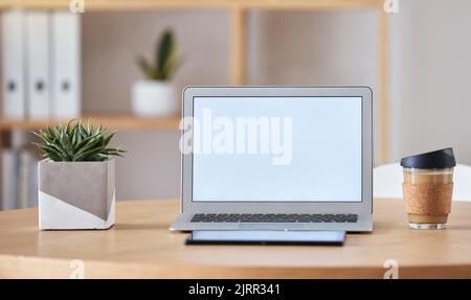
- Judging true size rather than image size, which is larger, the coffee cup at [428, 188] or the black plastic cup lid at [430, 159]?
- The coffee cup.
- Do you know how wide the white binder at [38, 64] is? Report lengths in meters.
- Roughly 0.06 meters.
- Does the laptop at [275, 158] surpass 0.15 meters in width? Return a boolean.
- True
